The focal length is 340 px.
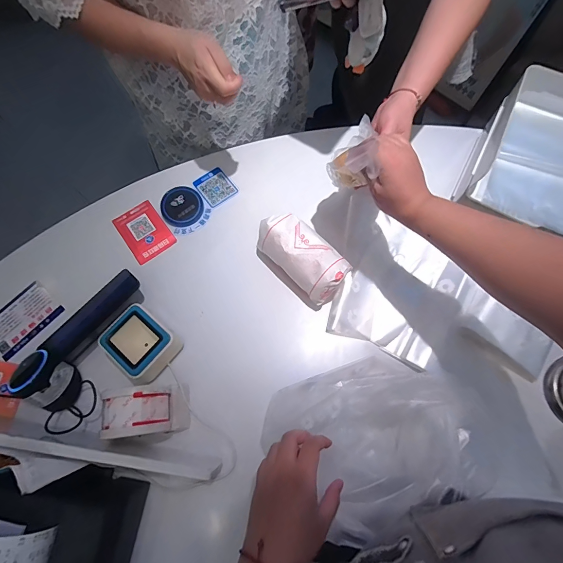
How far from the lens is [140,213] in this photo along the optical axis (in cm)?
65.3

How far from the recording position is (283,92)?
73.7 cm

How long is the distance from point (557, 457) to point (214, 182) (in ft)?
2.381

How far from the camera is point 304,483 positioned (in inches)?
12.88

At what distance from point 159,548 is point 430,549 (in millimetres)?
383

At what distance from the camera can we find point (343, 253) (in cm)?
61.1

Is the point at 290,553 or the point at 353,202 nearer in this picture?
the point at 290,553

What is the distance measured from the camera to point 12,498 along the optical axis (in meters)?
0.384

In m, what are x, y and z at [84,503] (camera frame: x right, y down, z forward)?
(-0.229, 0.258, 0.394)

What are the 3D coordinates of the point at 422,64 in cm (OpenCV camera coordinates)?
(20.6, -31.8, 49.8)

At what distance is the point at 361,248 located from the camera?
0.612 m

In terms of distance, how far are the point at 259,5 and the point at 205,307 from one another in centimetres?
50.1

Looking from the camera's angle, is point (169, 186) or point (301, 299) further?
point (169, 186)

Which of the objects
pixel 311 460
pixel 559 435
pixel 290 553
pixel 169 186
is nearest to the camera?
pixel 290 553

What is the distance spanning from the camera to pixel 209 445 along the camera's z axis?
51.8cm

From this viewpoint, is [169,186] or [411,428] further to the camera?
[169,186]

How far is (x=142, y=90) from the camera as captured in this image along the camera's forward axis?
64.5 cm

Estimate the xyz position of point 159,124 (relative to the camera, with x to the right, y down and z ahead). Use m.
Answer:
(-0.255, -0.328, 0.707)

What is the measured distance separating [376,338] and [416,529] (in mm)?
301

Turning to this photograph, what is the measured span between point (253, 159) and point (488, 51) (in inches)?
48.22

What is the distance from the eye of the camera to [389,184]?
16.36 inches

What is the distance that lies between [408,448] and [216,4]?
0.714 metres

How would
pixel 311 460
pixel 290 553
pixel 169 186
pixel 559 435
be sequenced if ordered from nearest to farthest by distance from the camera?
1. pixel 290 553
2. pixel 311 460
3. pixel 559 435
4. pixel 169 186
